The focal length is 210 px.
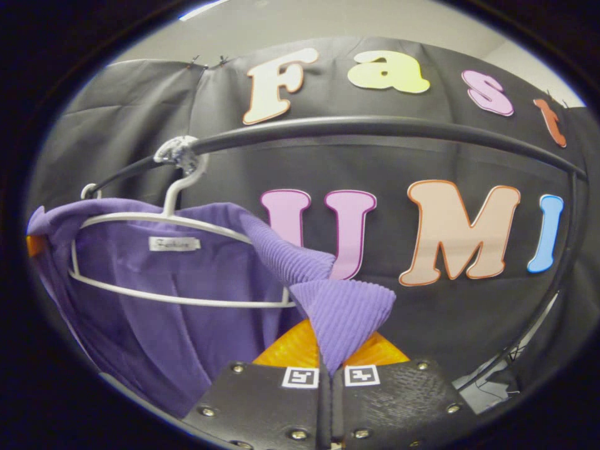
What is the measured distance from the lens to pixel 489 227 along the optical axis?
1.082 ft

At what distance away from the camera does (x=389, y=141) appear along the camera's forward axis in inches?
16.26

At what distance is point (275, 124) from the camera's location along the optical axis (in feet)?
0.480

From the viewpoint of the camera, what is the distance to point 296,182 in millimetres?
520

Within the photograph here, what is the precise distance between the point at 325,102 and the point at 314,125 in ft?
1.466

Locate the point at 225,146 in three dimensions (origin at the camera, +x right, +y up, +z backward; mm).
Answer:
(-71, 81, -164)

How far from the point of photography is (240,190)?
585mm

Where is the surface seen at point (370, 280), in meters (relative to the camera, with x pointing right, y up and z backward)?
(0.182, -0.168, -0.484)

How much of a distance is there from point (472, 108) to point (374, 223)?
1.643 feet

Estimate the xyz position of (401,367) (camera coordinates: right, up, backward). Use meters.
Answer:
(0.038, -0.067, -0.053)

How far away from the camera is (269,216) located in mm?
561

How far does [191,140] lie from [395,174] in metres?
0.422

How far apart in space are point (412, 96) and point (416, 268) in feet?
1.730

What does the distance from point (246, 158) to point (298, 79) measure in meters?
0.336

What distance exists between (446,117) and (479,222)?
0.325 metres

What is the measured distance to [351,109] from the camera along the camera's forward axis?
0.441m

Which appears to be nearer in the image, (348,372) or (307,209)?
(348,372)

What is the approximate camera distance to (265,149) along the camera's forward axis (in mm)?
541

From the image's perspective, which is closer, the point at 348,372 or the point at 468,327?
the point at 348,372

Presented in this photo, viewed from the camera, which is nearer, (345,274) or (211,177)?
(345,274)

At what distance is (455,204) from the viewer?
352 mm
